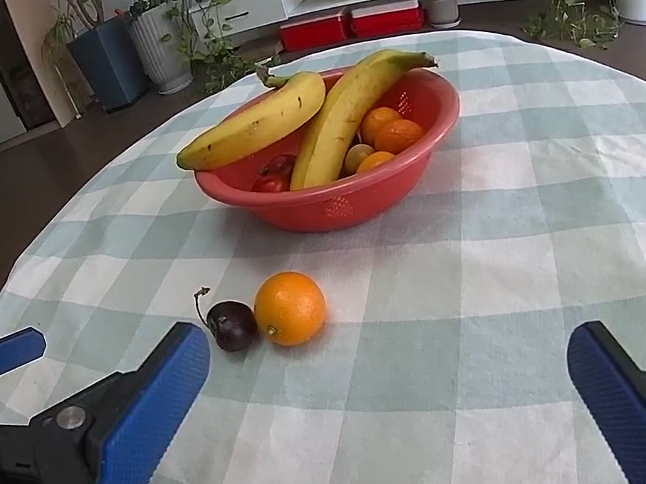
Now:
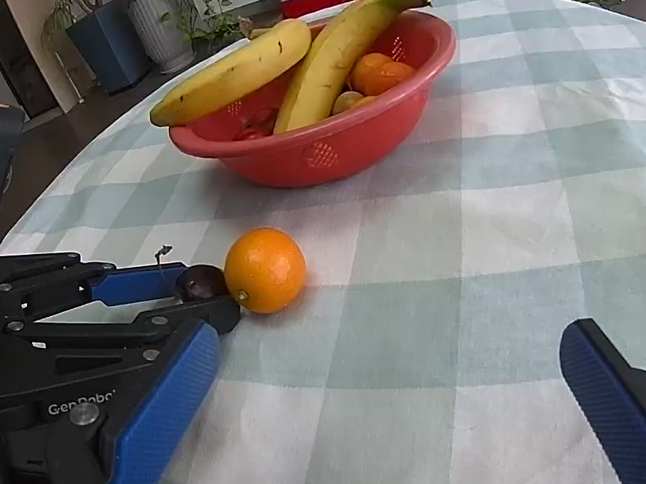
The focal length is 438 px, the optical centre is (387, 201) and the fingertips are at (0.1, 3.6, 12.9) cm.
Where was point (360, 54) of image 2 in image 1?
[370, 107]
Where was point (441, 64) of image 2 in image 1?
[448, 127]
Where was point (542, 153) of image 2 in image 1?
[533, 208]
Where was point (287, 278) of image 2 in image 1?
[311, 316]
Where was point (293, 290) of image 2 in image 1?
[316, 326]
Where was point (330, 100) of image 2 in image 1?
[343, 151]
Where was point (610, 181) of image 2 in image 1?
[592, 235]
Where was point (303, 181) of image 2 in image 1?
[320, 228]
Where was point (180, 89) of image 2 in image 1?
[208, 137]
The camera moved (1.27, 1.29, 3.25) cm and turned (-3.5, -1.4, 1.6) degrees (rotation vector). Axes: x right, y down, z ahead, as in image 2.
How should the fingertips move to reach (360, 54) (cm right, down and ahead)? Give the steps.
In image 1: (370, 107)
Lens distortion: too large to triangulate
Depth by eye: about 31.3 cm
Right of the camera: about -2.0 cm
Down from the camera: about -10.9 cm
From the fingertips = (right, down, depth) - fingertips = (-2.0, -10.9, 31.3) - (0.1, 3.6, 12.9) = (-2.1, -14.5, 18.4) cm
Is that point where the fingertips would close? no
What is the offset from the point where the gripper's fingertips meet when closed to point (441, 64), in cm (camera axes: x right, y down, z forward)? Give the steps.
In image 1: (448, 127)
Lens distortion: too large to triangulate
Depth by eye: about 22.9 cm
Right of the camera: about 3.0 cm
Down from the camera: about -7.5 cm
From the fingertips = (right, down, depth) - fingertips = (3.0, -7.5, 22.9) - (0.1, 3.6, 12.9) = (2.9, -11.1, 10.0) cm
Is that point where the fingertips would close? no
